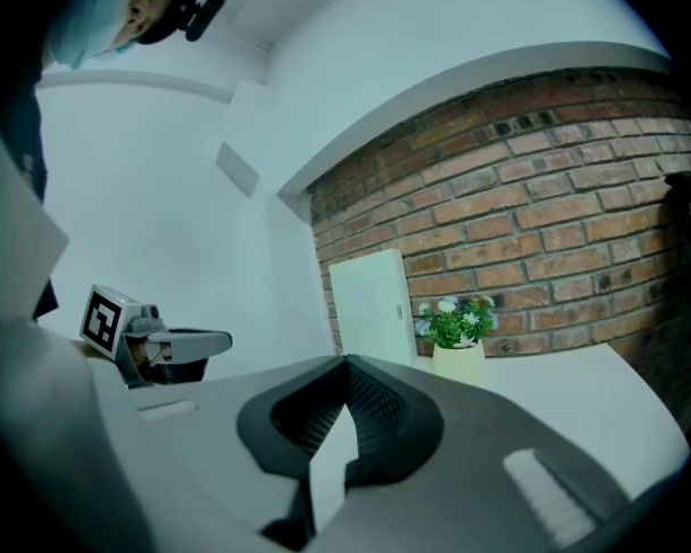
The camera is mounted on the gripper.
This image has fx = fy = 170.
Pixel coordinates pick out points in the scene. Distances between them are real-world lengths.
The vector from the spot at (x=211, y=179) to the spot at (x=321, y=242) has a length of 55 cm.
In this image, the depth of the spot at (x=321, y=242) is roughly 69 cm.
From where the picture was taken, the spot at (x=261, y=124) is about 53 cm away.
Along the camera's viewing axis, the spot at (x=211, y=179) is 54 cm out.
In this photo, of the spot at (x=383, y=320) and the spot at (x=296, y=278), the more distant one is the spot at (x=296, y=278).
